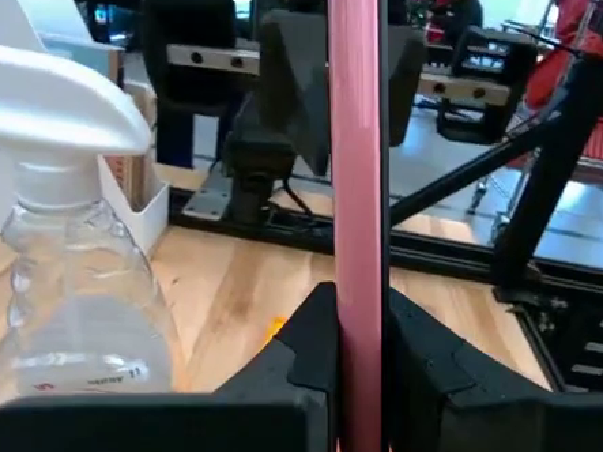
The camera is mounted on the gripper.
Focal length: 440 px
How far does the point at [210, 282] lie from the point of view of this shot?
19.9 in
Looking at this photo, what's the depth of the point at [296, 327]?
3.1 in
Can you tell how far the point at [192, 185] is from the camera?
27.1 in
